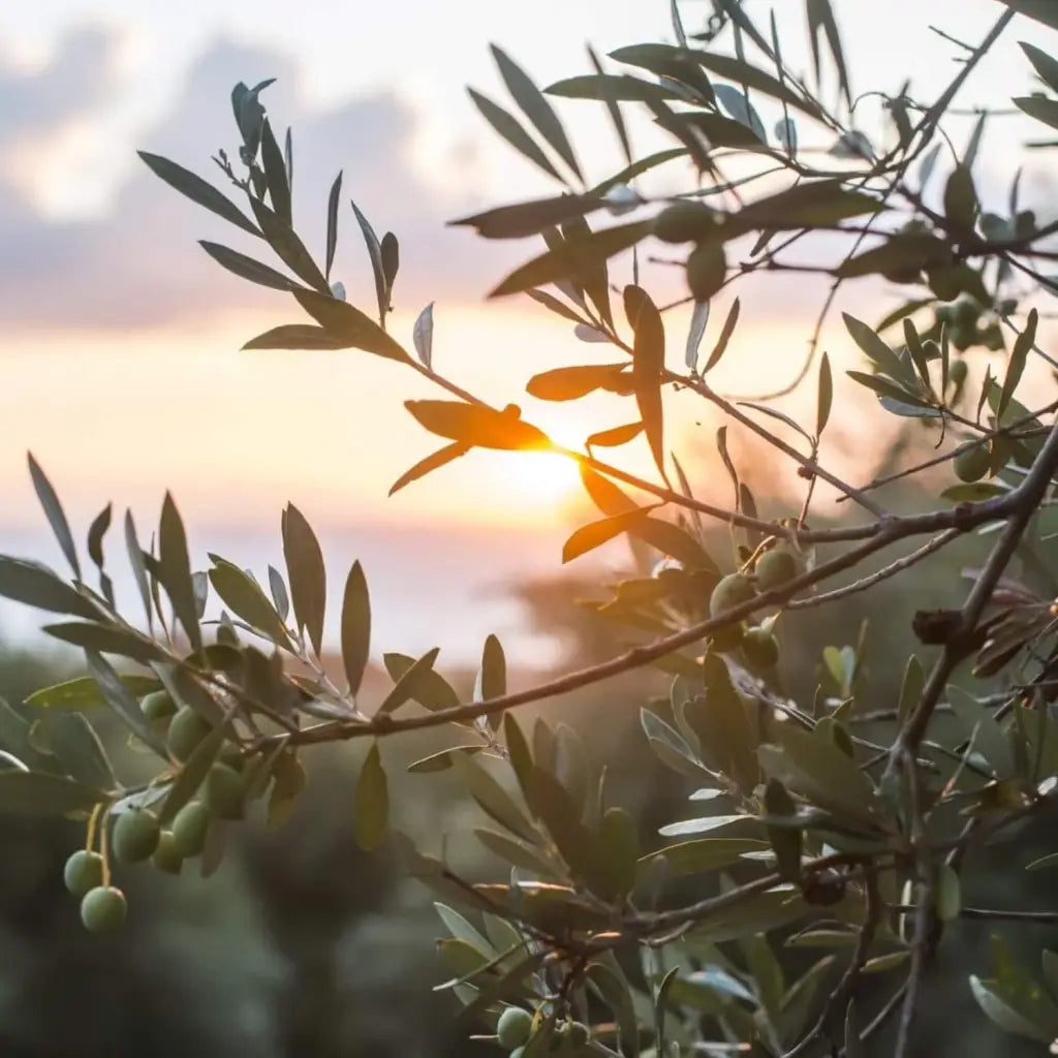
For the unripe olive at pixel 685,222 and the backlit leaf at pixel 305,574, which is farther from the camera?
Answer: The backlit leaf
Report the point-to-point distance between the unripe olive at pixel 685,222 and the backlit leaf at pixel 305,574.
Answer: 213 mm
Give the depth of the narrow green leaf at pixel 648,365 relative to the camera.
Answer: 535 mm
What's the difference between how far pixel 696,378 is and how far pixel 543,900 is from the camera?
Answer: 129 mm
Quick check: how far is the narrow green leaf at pixel 648,365 from pixel 879,842?
Answer: 162 mm
For this image, determine the depth of pixel 567,380.
Answer: 563 mm
